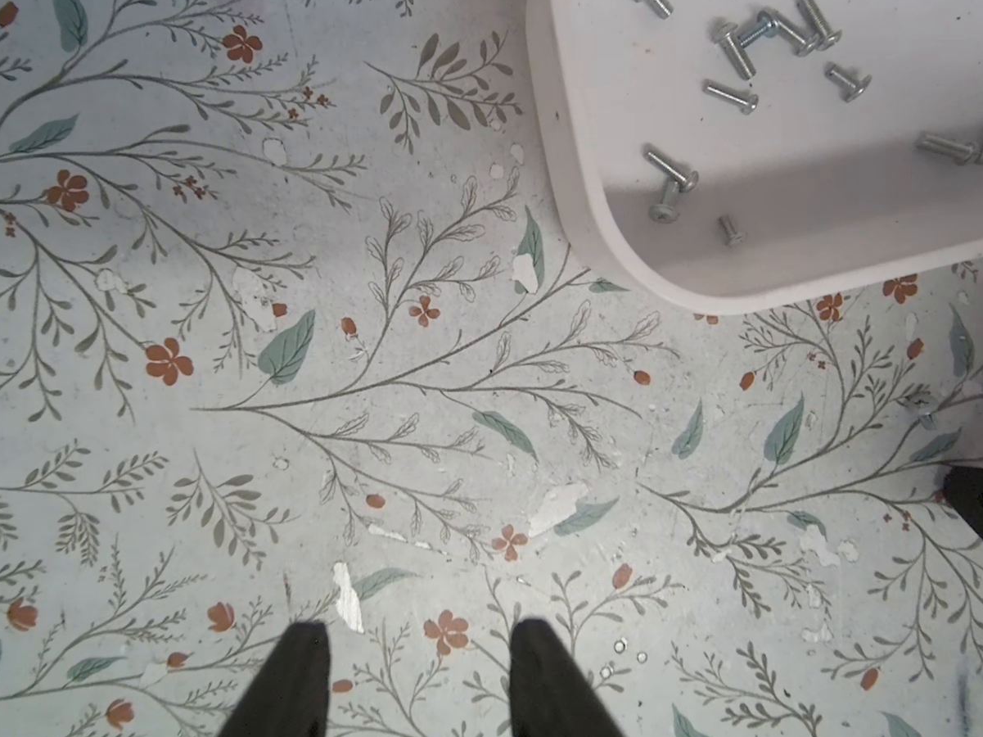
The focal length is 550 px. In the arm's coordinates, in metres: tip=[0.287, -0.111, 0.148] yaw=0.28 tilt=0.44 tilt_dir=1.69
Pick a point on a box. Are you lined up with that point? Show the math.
Box: at (565, 106)
Where the gripper would land: (407, 452)
Error right in the image ≈ 0.052 m
Error up in the image ≈ 0.120 m
Image right, in the arm's axes = (cos(yaw), sin(yaw)) = (cos(0.28), sin(0.28)) = (0.961, 0.276)
Image up, in the arm's axes = (-sin(yaw), cos(yaw)) = (-0.276, 0.961)
Move = error right · image right + error up · image up = 0.052 · (0.961, 0.276) + 0.120 · (-0.276, 0.961) = (0.017, 0.130) m
Goal = tip + move = (0.287, -0.111) + (0.017, 0.130) = (0.304, 0.019) m
Length of the move = √(0.017² + 0.130²) = 0.131 m
Lined up (within 0.02 m)? 0.131 ≥ 0.02, so no
